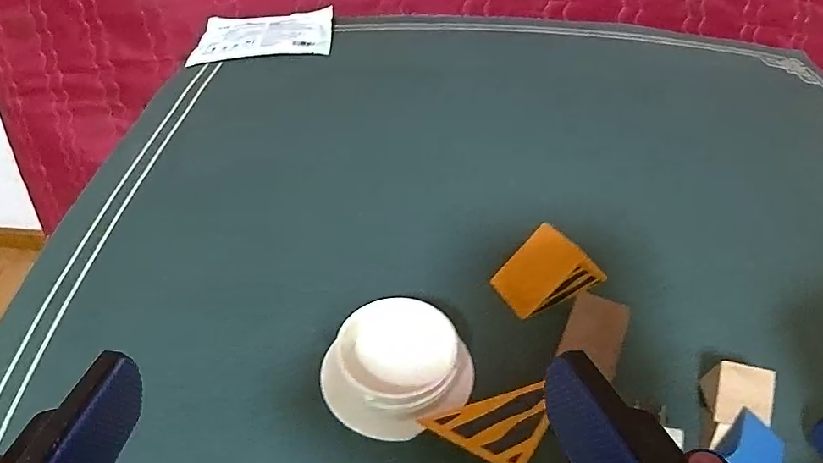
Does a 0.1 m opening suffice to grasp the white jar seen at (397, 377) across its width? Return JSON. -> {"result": true}
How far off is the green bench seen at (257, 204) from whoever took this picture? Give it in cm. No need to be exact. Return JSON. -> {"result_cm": 32}
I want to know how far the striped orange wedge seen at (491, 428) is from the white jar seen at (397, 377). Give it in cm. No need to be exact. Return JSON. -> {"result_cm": 4}
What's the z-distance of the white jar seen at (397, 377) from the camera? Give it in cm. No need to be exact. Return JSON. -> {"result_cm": 19}
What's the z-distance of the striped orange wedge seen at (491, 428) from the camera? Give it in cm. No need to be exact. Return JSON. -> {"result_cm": 16}
